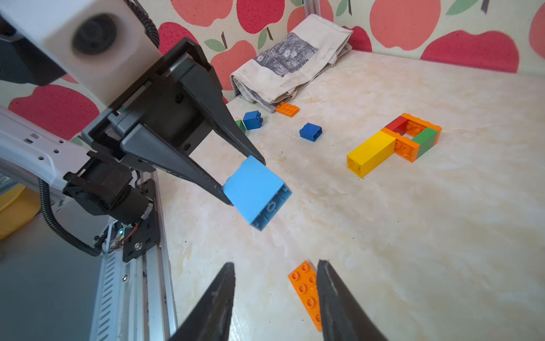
**Question:** Please identify which of the point at (390, 133) and the orange flat plate @ (305, 292) is nearest the camera.
**Answer:** the orange flat plate @ (305, 292)

**Question:** Please identify which of the point at (94, 121) and the point at (355, 144) is nearest the camera.
**Answer:** the point at (94, 121)

**Question:** Please identify which of the point at (182, 75) and the point at (398, 276) is nearest the camera.
**Answer:** the point at (182, 75)

**Question:** The point at (299, 132) from the orange flat plate @ (305, 292), distance (centimeters)?
**Answer:** 30 centimetres

**Question:** How far from the camera would you say the point at (363, 107) is (centimeters)?
**Answer:** 44 centimetres

